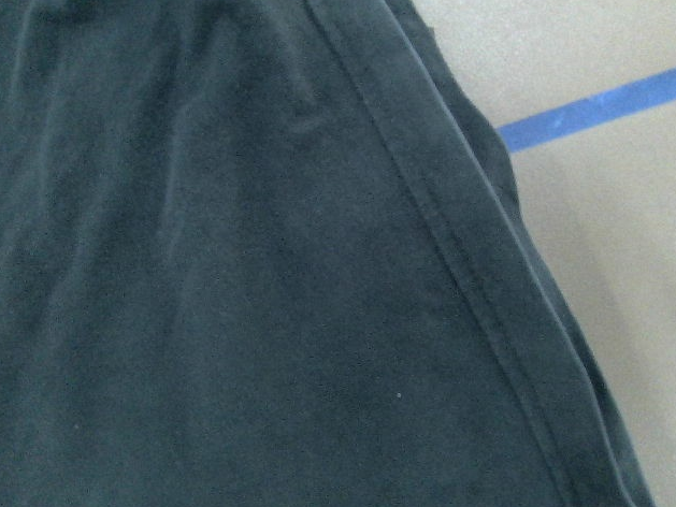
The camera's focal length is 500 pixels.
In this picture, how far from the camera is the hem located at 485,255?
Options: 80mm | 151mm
151mm
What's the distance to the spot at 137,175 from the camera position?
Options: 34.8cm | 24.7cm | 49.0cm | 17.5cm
17.5cm
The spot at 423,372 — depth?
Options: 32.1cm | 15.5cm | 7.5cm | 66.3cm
15.5cm
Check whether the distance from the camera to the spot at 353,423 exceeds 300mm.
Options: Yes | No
No
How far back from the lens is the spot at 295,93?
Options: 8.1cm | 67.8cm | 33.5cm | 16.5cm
16.5cm
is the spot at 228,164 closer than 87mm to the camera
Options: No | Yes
No
